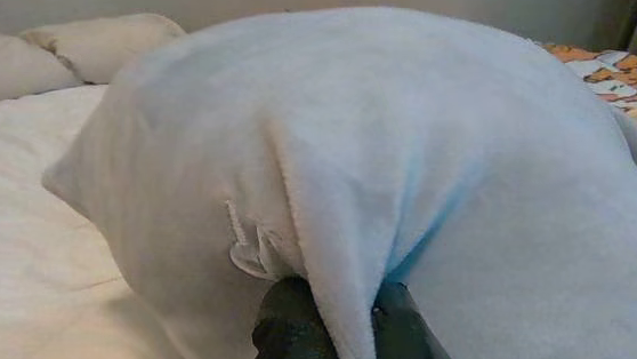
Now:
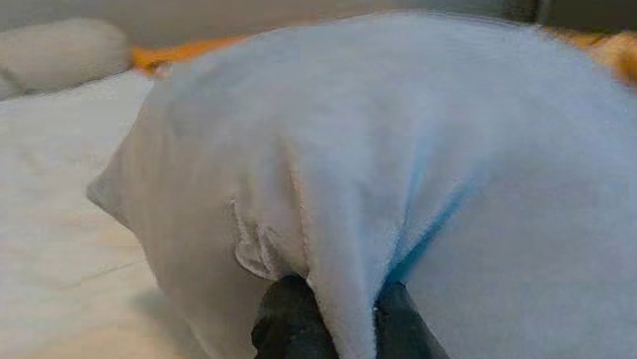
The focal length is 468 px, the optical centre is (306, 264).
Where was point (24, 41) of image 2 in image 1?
[89, 34]
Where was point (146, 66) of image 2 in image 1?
hidden
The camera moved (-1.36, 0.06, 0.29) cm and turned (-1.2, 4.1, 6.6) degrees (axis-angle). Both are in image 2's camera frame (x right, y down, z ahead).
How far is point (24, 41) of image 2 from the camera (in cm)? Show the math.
Match in image 1: (89, 34)
Lens distortion: small
With the camera's turn undone = (89, 34) rotated by (1.2, -4.1, -6.6) degrees = (17, 42)
Parallax in x = 17 - 24 = -7 px, too small to triangulate
Depth: about 84.6 cm
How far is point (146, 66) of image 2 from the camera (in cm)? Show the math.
Match in image 1: hidden, so can't triangulate
Depth: about 86.3 cm
